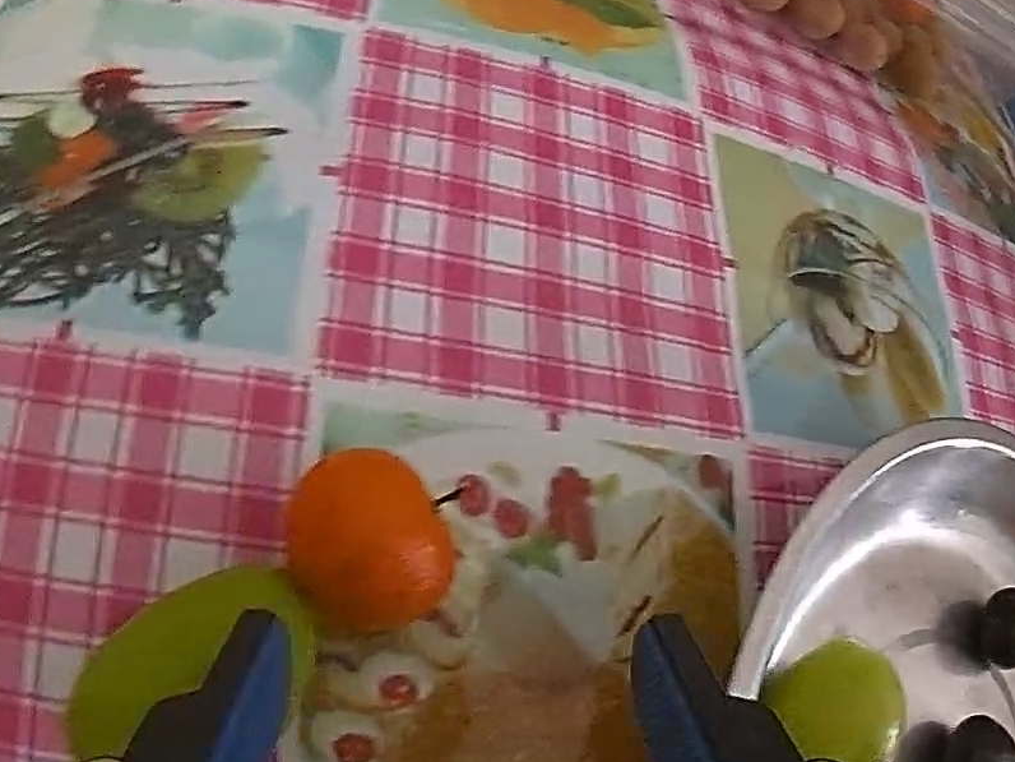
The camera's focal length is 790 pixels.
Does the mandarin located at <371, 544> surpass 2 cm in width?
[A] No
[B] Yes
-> B
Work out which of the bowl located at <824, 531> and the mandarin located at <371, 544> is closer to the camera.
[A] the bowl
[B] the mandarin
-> B
